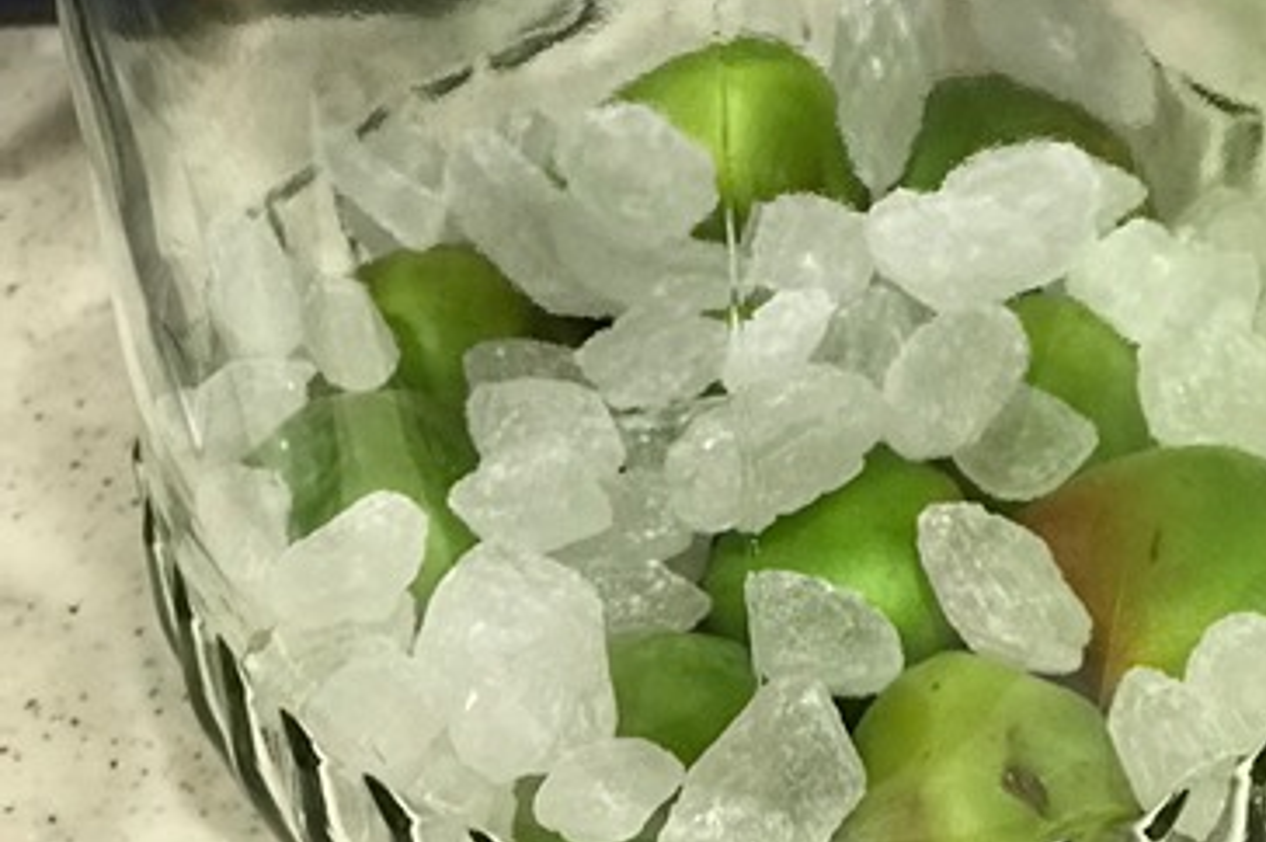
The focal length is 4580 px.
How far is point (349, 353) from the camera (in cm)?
58.2
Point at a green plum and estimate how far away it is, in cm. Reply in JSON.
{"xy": [1184, 551], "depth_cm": 56.6}
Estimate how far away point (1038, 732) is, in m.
0.56
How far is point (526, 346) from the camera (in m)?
0.58
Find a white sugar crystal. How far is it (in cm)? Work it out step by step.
Location: (516, 662)
Endpoints: (492, 547), (544, 770)
Apparent span = √((544 − 492)² + (770 − 547)²) = 229 px
True span ≈ 2.8 cm
Distance from the camera = focal length × true span ÷ apparent span = 4580 × 2.8 ÷ 229 = 56.0 cm
